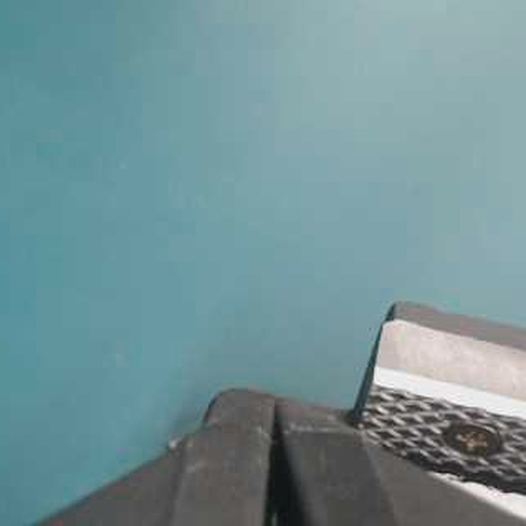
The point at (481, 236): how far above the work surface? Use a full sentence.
Measured up from the work surface, the point at (481, 236) is at 0 inches.
